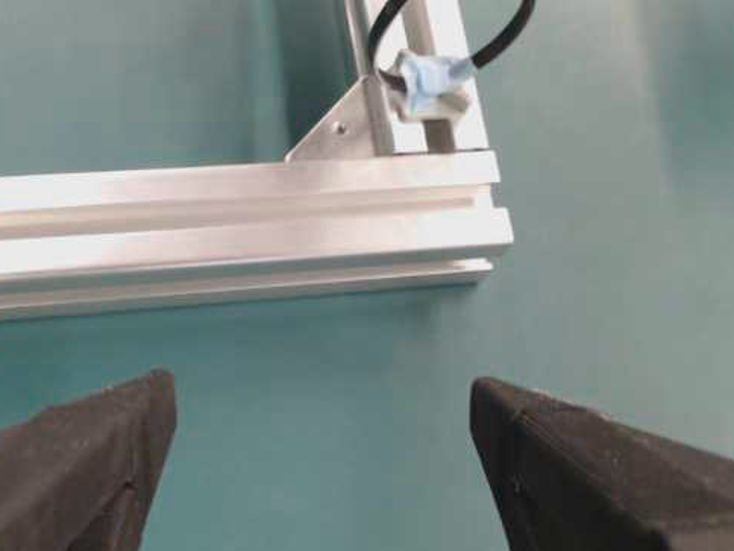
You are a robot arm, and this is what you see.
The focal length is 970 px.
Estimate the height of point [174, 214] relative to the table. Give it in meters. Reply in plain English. It's 0.024 m up.
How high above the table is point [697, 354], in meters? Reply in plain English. Its height is 0.000 m.
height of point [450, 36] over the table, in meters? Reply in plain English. Its height is 0.032 m.
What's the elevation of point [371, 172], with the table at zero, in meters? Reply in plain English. It's 0.029 m up.
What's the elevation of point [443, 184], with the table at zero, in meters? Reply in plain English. Its height is 0.029 m.
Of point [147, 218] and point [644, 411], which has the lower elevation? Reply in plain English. It's point [644, 411].
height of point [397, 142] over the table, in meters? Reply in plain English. Its height is 0.030 m.
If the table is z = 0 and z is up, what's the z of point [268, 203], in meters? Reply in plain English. Its height is 0.027 m.
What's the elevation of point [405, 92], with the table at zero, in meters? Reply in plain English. Its height is 0.034 m.
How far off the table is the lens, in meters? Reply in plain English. The camera is at 0.265 m.
